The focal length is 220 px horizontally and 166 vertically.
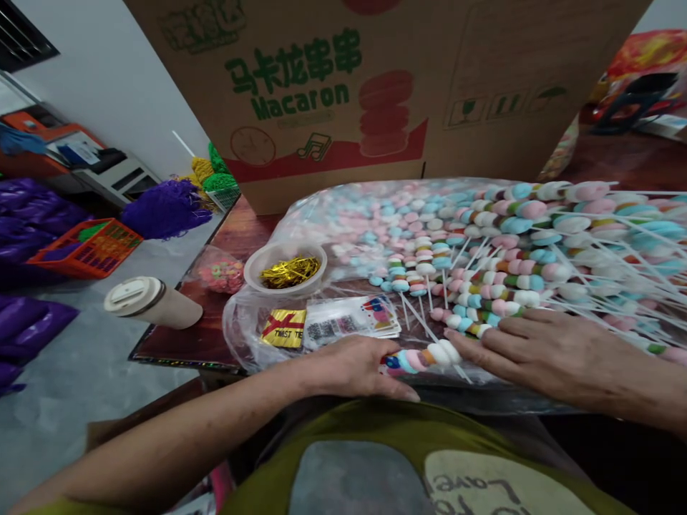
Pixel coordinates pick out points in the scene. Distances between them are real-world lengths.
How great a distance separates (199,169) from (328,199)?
177.5 centimetres

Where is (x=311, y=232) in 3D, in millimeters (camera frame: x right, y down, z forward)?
(-77, -77, 519)

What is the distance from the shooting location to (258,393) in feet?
0.62

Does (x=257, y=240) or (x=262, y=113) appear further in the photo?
(x=257, y=240)

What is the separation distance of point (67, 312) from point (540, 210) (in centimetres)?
257.2

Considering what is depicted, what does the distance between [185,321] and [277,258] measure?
0.24 metres

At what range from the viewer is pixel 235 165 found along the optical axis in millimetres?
527

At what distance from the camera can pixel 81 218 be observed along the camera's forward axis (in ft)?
5.53

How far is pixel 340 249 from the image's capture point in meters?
0.50

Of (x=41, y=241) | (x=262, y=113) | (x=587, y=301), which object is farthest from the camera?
(x=41, y=241)

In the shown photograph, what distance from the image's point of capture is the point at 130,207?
1839 millimetres

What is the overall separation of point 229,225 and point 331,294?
17.56 inches

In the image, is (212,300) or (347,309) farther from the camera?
(212,300)

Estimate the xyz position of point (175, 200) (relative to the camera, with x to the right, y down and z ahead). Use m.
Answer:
(-1.366, -0.617, 1.673)

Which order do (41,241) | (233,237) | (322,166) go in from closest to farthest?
1. (322,166)
2. (233,237)
3. (41,241)

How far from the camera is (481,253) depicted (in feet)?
1.21

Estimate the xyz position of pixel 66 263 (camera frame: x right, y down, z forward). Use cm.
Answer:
(-205.4, 6.0, 140.9)

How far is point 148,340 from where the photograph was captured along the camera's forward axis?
39.8 centimetres

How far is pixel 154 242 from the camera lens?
1.78m

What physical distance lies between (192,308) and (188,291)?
12.6 centimetres

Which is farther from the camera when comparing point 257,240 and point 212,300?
point 257,240

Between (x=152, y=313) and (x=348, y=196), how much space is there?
0.47 metres

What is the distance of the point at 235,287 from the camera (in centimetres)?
44.5
